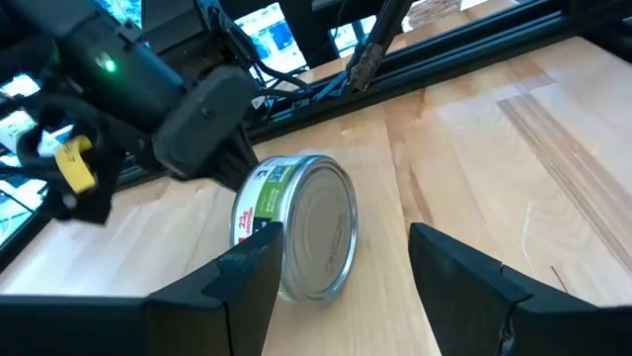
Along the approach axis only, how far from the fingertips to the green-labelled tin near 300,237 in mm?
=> 43 millimetres
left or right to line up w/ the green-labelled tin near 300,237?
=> left
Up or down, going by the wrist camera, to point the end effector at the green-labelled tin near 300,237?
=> down
